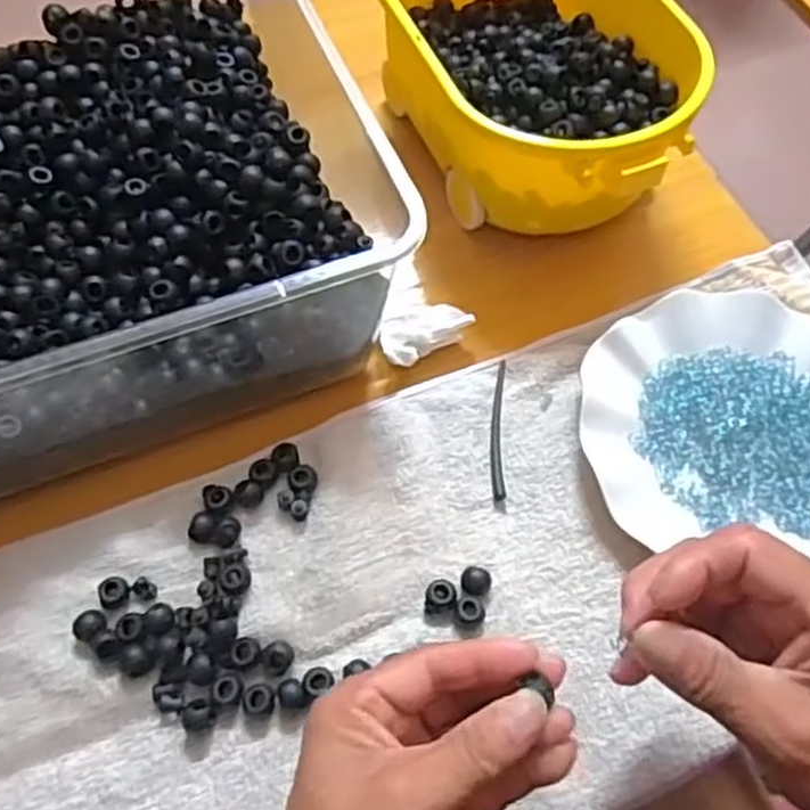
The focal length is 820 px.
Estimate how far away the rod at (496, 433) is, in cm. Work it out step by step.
Edges: (500, 362), (499, 506)
Real size ≈ 8.1 cm
Size in the image = √((500 − 499)² + (506 − 362)²) = 144 px
Distance = focal length × real size ÷ size in the image = 820 × 8.1 ÷ 144 = 46.1 cm
